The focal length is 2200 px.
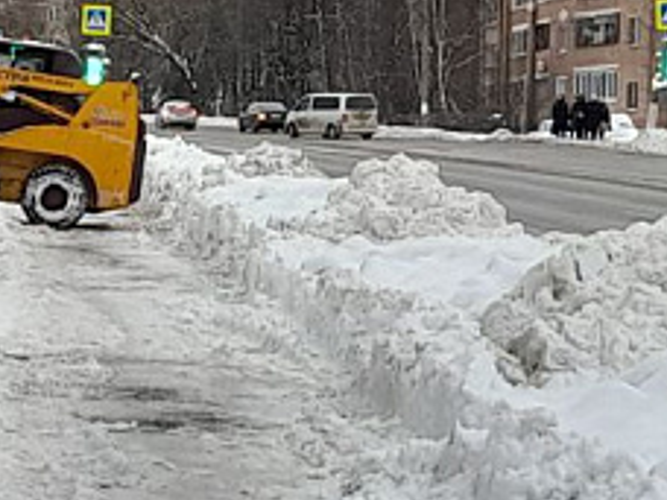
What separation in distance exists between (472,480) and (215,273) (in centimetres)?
1134

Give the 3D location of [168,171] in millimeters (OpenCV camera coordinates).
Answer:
(-2542, -1213, 33832)

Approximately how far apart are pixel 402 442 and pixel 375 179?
37.5ft

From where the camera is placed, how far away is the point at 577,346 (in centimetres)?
1162

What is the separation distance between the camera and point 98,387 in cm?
1294

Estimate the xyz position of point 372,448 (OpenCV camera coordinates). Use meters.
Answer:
(0.19, 0.98, 10.98)

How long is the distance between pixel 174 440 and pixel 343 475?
1240 millimetres

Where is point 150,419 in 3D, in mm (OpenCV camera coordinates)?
(-979, 909, 11797)

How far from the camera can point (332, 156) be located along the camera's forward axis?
173ft

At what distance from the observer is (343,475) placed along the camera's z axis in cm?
1025

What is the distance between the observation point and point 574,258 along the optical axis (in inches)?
515

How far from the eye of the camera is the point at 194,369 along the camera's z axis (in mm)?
13931

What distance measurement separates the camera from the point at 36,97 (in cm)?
2535

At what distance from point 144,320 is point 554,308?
501 centimetres

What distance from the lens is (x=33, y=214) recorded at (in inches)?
1015

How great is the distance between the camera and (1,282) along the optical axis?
1886 centimetres

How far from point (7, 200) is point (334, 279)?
10247 millimetres

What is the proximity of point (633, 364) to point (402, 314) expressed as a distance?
2785 mm
